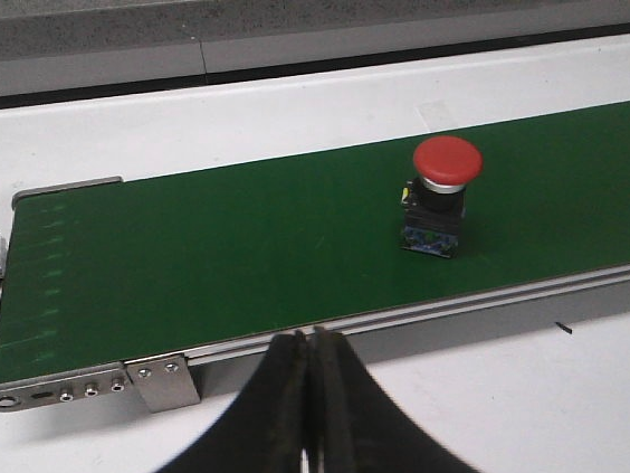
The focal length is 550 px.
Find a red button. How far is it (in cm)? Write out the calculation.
Location: (448, 161)
Opposite edges: (413, 160), (481, 160)
Apparent span = 481 − 413 = 68 px
Real span ≈ 3.8 cm
Distance from the camera = focal length × real span ÷ apparent span = 550 × 3.8 ÷ 68 = 30.7 cm
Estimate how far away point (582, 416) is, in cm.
36.2
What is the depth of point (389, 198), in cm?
39.2
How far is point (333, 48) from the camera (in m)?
0.589
